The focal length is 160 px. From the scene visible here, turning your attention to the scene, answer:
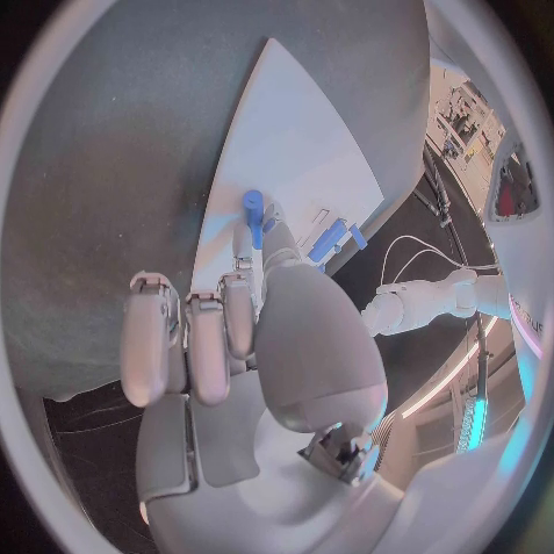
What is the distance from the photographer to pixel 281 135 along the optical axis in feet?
0.27

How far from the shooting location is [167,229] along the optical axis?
88 mm

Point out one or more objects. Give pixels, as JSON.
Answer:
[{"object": "peg", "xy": [254, 208]}]

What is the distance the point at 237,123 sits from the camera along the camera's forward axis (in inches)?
2.48

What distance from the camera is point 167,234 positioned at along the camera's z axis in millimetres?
91

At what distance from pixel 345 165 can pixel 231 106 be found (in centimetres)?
12.6

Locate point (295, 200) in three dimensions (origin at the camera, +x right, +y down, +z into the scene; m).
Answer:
(0.018, -0.057, 0.140)

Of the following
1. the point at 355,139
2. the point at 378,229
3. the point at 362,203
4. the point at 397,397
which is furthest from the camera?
the point at 397,397

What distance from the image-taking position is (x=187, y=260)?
0.12 meters

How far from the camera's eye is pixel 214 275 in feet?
0.52

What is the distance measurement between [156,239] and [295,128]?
110 mm

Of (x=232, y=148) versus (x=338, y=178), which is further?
(x=338, y=178)

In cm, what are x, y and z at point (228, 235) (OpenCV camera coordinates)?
(-4.1, -2.8, 12.5)

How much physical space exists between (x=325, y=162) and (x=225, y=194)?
8.9cm

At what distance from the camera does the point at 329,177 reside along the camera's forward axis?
13.9 centimetres

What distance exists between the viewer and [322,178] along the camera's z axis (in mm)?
135

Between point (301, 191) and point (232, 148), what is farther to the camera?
point (301, 191)

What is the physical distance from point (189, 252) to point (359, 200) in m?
0.25
